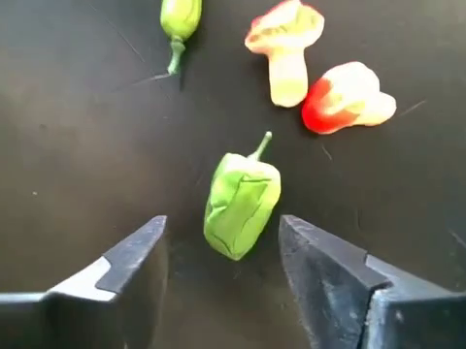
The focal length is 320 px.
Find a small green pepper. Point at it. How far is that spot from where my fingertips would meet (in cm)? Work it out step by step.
Where the fingertips would meet: at (231, 228), depth: about 10.9 cm
Small green pepper: at (242, 203), depth: about 11.5 cm
Forward = object depth - fingertip depth = 11.5 - 10.9 = 0.6 cm
Right of the fingertips: about 0.5 cm
Down from the fingertips: about -0.8 cm
Straight-line distance = sqrt(forward^2 + right^2 + down^2) = sqrt(0.6^2 + 0.5^2 + (-0.8)^2) = 1.1 cm
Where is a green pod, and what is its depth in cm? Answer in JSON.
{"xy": [179, 19], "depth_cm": 12.6}
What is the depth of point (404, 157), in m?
0.133
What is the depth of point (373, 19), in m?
0.135
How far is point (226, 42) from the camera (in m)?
0.138
